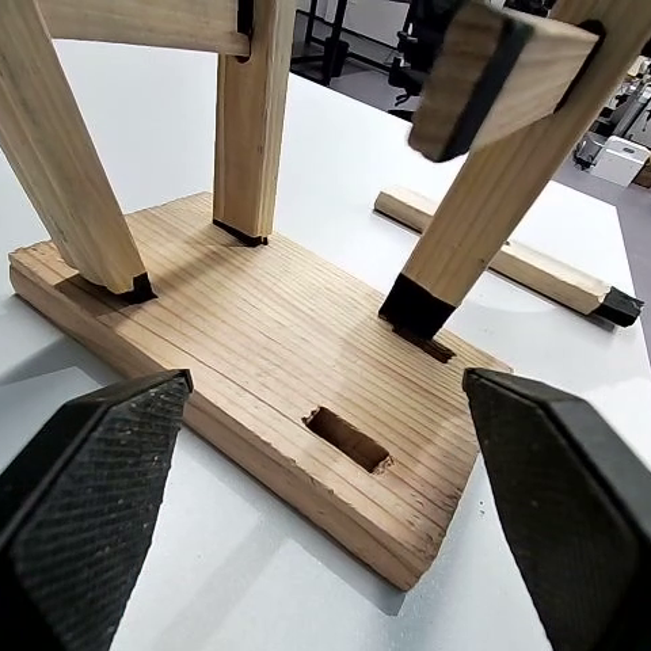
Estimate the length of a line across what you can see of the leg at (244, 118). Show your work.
Real size ≈ 3.6 cm
Edge pixels: (217, 116), (283, 123)
Size in pixels = √((283 - 217)² + (123 - 116)²) = 66 px
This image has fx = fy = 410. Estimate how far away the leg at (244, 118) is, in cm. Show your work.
Distance from the camera = focal length × real size / size in pixels = 410 × 3.6 / 66 = 22.4 cm
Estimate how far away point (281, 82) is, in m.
0.213
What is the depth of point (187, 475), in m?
0.162
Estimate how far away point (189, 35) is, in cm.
16.9
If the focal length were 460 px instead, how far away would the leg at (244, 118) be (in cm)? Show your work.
Distance from the camera = focal length × real size / size in pixels = 460 × 3.6 / 66 = 25.1 cm
